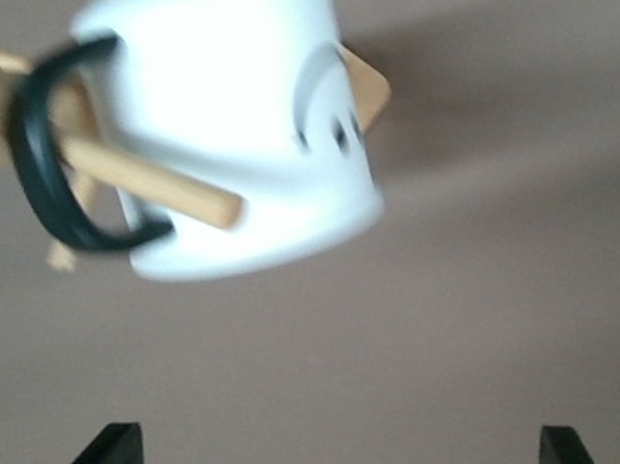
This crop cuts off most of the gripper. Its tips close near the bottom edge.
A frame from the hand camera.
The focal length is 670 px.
required lateral move for the black loop handle at 35,153 = Left
forward reach from the jaw tips to the black loop handle at 35,153 = 2.6 cm
